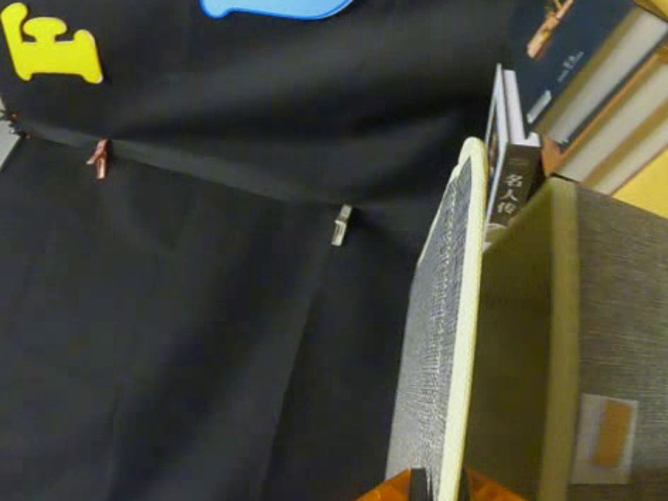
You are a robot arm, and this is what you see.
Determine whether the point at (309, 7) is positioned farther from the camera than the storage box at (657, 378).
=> Yes
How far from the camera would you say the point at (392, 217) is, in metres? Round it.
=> Close to 1.08 m.
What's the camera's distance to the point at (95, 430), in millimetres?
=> 854 mm or so.
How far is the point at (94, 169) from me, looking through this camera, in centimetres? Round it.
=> Roughly 110 cm from the viewpoint.
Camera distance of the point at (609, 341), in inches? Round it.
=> The depth is 6 in.
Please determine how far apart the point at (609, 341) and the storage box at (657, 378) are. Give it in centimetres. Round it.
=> My estimate is 3 cm.
